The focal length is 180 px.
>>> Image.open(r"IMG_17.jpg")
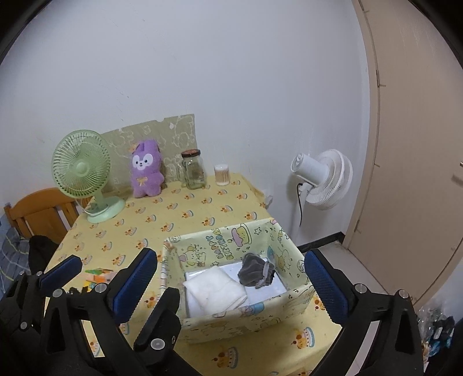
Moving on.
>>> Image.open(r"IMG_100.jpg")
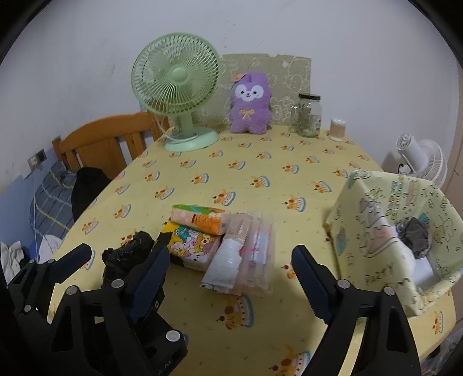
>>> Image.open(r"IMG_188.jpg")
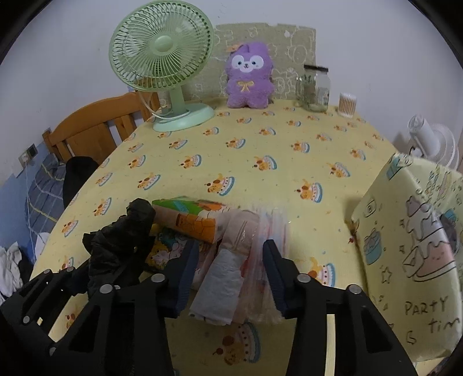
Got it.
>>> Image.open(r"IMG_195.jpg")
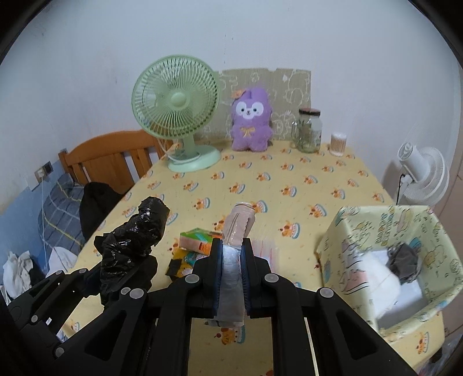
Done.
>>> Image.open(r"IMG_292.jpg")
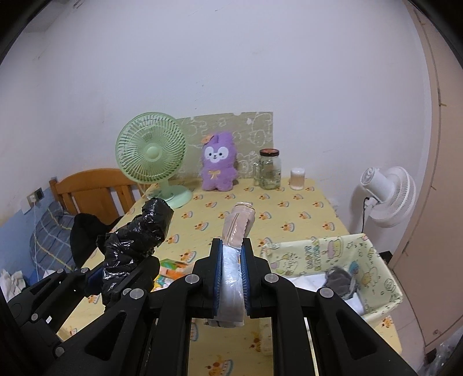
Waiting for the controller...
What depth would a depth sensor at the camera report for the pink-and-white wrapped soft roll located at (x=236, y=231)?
11.7 centimetres.
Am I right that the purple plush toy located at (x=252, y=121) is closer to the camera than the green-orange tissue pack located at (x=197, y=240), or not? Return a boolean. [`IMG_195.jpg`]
False
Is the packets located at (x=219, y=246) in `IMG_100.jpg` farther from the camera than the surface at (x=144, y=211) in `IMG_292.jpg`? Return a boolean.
True
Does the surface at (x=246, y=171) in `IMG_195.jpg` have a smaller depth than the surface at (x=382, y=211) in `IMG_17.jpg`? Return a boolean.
True
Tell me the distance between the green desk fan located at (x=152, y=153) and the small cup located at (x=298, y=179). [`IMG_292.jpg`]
49.8 centimetres.
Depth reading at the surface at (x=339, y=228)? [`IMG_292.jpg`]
42.2 centimetres.
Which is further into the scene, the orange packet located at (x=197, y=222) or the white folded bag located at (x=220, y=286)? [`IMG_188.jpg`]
The orange packet.
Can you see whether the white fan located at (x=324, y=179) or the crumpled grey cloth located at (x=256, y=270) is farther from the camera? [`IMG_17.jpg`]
The white fan.
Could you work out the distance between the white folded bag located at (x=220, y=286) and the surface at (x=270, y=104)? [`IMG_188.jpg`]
53.2 centimetres.
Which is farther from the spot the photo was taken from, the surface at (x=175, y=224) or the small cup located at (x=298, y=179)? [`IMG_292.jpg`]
The small cup located at (x=298, y=179).
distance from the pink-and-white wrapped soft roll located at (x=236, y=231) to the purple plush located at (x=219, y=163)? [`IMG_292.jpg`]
54.4 centimetres.
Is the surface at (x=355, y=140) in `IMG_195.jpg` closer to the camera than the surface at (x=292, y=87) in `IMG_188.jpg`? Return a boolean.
False
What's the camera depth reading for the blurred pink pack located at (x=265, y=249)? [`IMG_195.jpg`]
26.8 centimetres.
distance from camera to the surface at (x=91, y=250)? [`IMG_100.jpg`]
13.5 centimetres.
